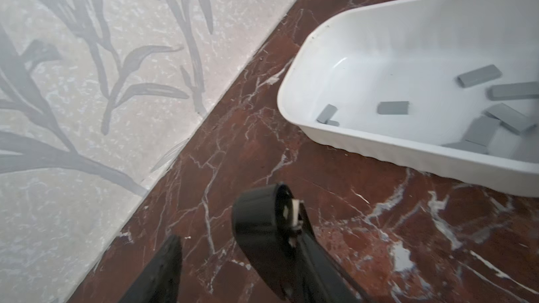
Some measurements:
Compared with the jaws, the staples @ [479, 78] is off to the right.
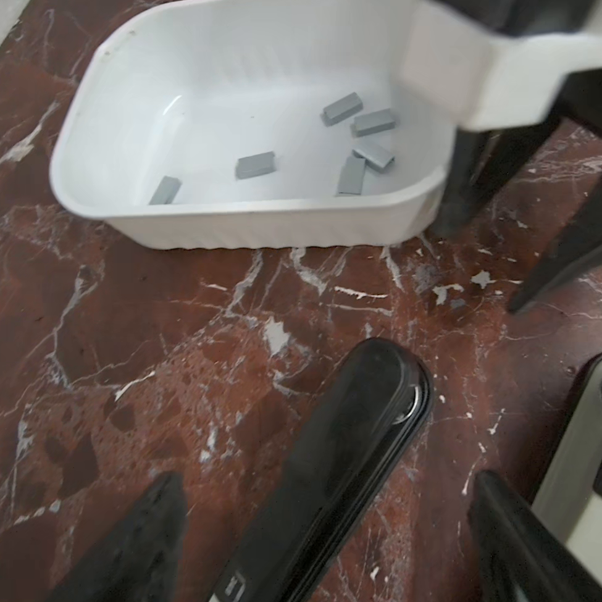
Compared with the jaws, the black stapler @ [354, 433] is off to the right.
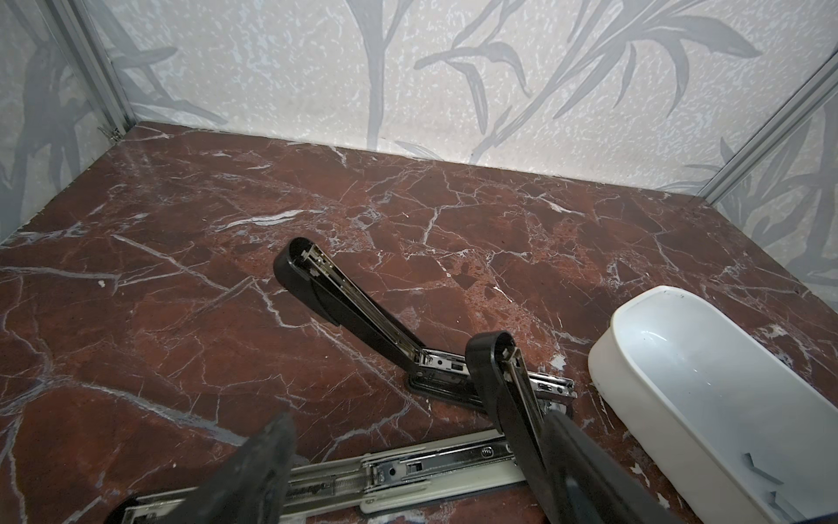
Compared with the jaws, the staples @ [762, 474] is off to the right.
